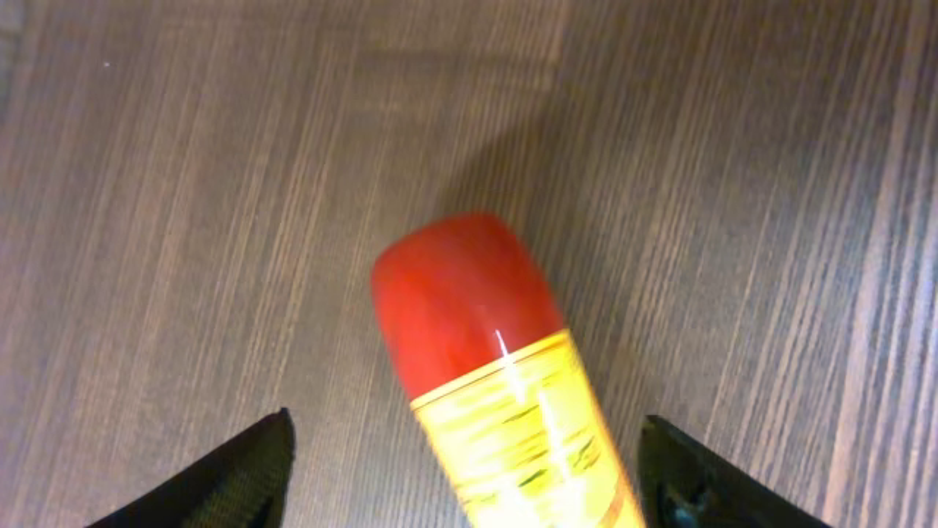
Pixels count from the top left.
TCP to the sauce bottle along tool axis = 47 mm
